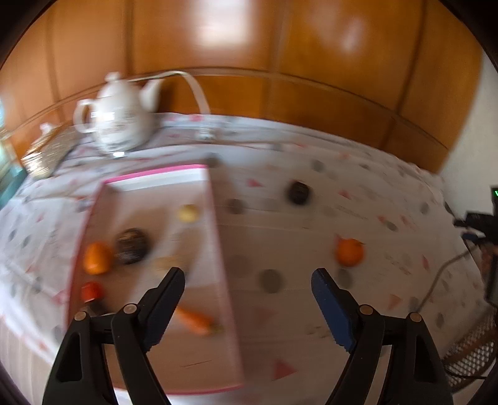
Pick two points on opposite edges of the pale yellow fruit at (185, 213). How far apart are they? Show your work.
Actual span: about 2.9 cm
Edge pixels: (177, 213), (199, 213)
Apparent span = 199 - 177 = 22 px
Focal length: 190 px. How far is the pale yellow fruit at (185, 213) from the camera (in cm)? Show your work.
Distance from the camera = focal length * actual span / apparent span = 190 * 2.9 / 22 = 25.0 cm
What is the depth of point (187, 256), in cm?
21.8
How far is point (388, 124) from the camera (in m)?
0.41
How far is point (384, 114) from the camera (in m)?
0.39
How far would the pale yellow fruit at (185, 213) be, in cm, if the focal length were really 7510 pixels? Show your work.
Distance from the camera = focal length * actual span / apparent span = 7510 * 2.9 / 22 = 990.0 cm
